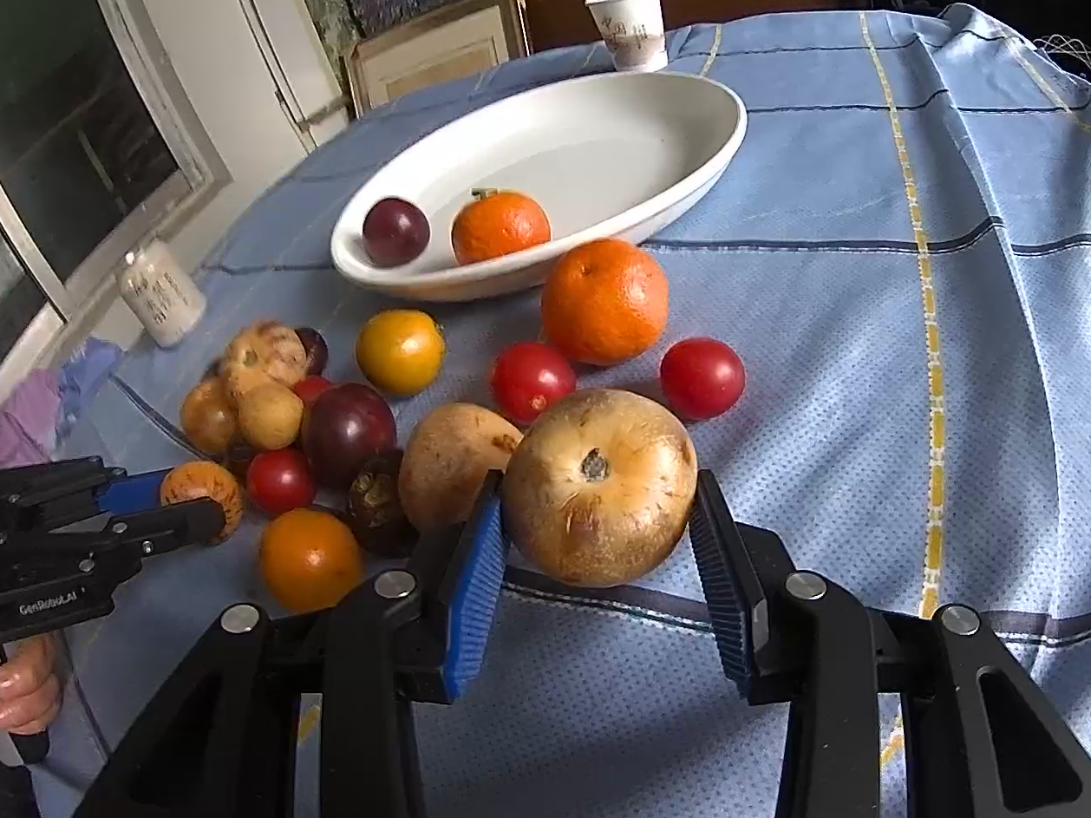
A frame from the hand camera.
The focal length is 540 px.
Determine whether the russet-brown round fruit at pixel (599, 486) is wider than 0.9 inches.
yes

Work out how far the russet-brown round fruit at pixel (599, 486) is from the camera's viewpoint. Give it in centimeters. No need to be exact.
10 centimeters

